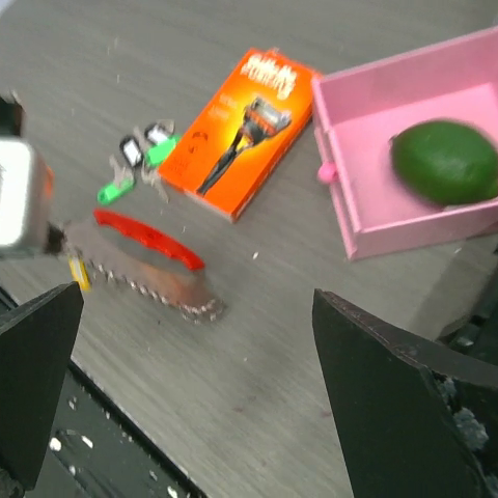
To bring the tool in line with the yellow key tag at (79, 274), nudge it left.
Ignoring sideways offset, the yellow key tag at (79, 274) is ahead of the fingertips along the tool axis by 159 mm.
